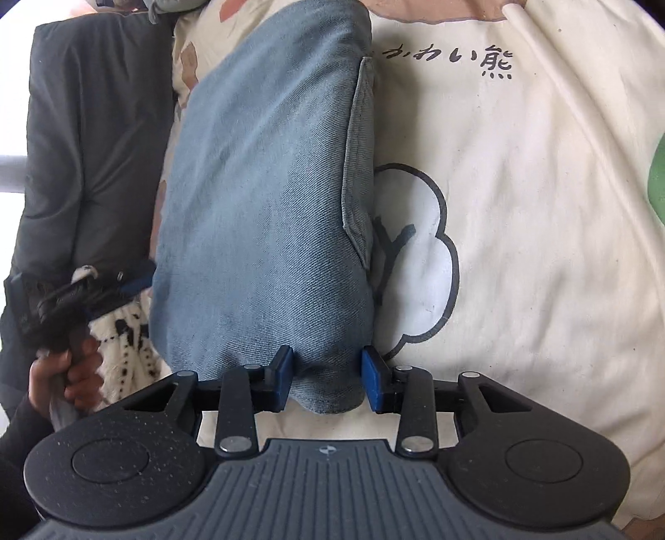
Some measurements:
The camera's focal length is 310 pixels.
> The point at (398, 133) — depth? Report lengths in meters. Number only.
0.159
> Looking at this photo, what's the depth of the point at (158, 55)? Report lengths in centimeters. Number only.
42.6
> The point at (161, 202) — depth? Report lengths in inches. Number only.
22.0
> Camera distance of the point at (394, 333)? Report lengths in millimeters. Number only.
155
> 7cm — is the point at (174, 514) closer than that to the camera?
yes
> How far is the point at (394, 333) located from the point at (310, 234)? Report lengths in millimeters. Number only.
69
